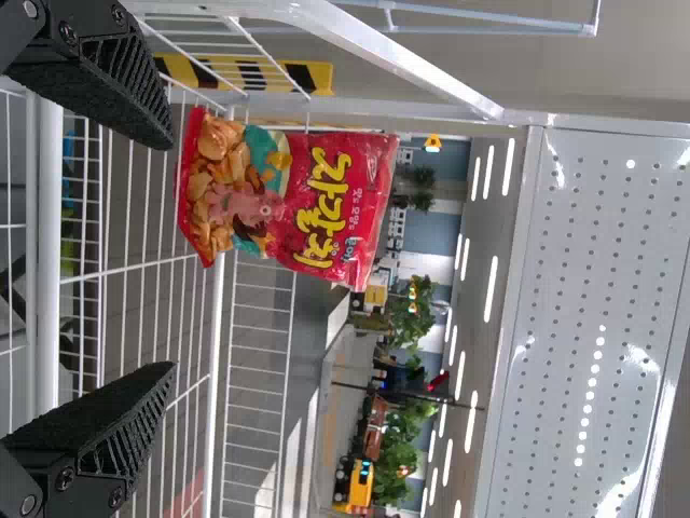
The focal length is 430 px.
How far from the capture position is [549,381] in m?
0.476

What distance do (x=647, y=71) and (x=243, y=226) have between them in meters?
1.452

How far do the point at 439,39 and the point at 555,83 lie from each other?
1.316 feet

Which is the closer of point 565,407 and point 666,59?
point 565,407

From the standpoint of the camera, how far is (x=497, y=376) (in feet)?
1.579

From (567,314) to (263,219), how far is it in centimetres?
34.4

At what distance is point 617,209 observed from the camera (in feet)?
1.457

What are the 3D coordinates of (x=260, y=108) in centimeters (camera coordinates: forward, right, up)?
(48.8, -9.7, 16.9)

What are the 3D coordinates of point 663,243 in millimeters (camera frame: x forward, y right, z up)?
(441, 336, 12)

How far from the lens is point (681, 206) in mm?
435

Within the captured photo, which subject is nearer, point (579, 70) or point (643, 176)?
point (643, 176)

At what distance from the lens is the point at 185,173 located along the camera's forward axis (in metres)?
0.420

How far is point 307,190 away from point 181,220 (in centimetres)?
13.2

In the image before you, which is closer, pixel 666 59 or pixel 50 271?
pixel 50 271

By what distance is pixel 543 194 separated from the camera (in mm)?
454

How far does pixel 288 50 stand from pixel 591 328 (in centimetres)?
139.7

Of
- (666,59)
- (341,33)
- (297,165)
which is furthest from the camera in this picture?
(666,59)

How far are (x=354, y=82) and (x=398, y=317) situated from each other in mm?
7135

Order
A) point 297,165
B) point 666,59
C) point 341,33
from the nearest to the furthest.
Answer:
1. point 341,33
2. point 297,165
3. point 666,59

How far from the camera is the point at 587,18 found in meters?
1.306

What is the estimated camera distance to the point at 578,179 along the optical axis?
44.7 cm

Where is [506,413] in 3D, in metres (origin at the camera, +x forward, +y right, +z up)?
(0.487, 0.187, -0.184)

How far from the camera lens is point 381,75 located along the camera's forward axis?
1.447 m
